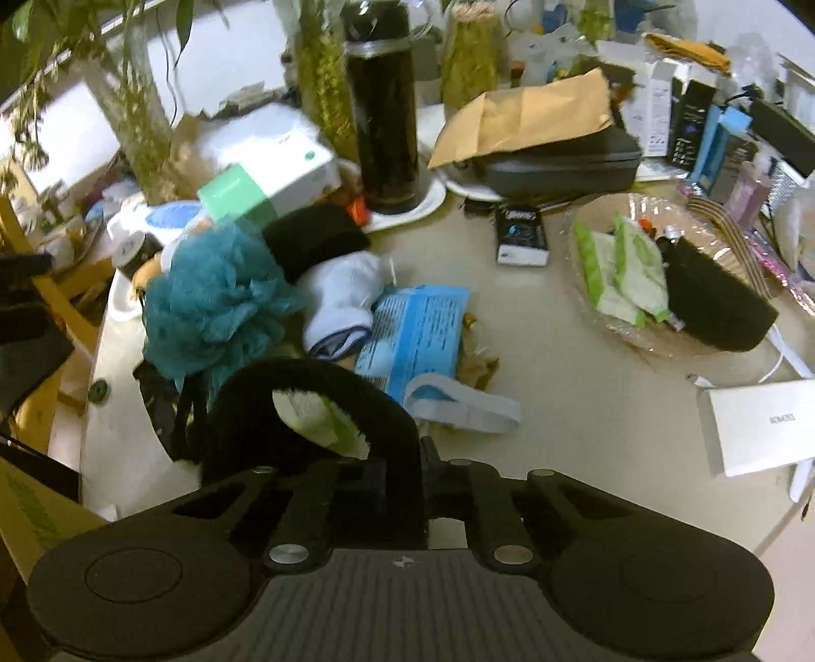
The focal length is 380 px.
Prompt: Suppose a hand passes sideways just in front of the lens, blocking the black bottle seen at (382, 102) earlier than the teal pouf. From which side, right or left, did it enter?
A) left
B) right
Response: B) right

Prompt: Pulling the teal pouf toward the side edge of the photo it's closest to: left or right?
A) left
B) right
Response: A) left

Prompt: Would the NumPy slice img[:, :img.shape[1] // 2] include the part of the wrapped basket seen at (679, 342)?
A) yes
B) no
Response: B) no

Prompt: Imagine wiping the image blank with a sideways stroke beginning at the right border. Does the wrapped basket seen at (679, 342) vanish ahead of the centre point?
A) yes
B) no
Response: A) yes

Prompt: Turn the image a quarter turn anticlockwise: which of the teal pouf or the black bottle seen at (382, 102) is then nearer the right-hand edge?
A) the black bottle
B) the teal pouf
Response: B) the teal pouf

